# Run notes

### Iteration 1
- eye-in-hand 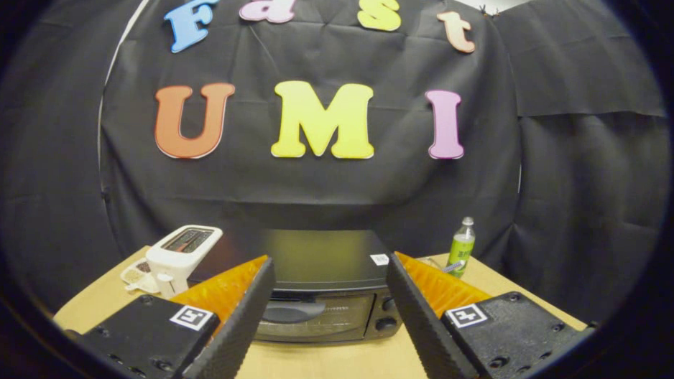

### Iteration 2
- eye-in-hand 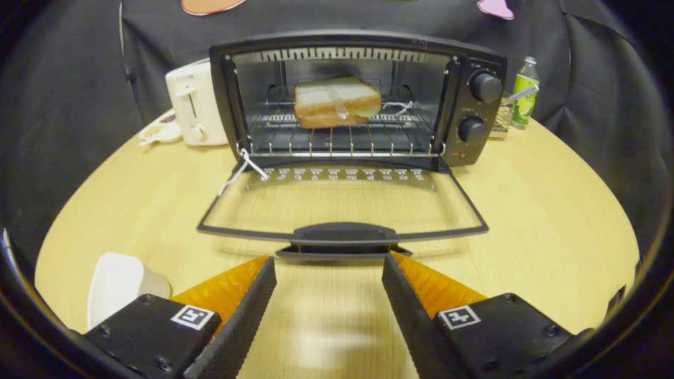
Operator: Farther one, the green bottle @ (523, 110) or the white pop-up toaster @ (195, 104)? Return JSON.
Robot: {"answer": "green bottle"}
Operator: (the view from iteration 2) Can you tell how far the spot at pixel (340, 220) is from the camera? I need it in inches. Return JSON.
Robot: {"answer_in": 9.8}
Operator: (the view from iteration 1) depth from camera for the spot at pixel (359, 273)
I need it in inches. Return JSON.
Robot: {"answer_in": 12.7}
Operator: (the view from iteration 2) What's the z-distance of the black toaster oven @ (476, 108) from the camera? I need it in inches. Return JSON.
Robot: {"answer_in": 8.7}
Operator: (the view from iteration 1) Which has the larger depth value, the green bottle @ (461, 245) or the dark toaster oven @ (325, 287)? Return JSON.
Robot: {"answer": "green bottle"}
